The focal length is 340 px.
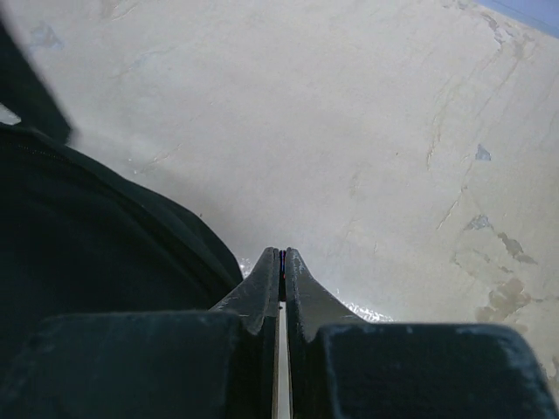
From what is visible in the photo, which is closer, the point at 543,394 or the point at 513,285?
the point at 543,394

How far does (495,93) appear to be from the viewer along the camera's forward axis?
0.350 meters

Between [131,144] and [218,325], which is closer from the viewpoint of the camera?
[218,325]

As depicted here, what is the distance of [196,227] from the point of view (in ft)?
0.897

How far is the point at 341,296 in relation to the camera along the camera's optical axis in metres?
0.280

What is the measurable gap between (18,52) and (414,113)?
359 millimetres

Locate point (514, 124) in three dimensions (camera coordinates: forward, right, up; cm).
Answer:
(34.3, 23.1, 9.2)

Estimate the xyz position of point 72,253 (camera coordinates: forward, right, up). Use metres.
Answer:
(0.211, -0.133, -0.024)

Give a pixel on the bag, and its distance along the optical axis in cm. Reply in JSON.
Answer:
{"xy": [87, 244], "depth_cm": 21.4}

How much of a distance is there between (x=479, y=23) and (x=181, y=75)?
1.062 feet

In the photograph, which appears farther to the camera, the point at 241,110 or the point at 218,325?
the point at 241,110

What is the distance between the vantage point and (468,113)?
0.339m

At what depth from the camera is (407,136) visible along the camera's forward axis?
0.324 m

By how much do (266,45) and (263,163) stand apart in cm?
12.1

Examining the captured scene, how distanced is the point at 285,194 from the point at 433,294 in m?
0.152

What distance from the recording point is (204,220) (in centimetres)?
28.0

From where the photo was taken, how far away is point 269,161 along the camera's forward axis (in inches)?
11.79

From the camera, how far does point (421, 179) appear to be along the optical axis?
0.315m
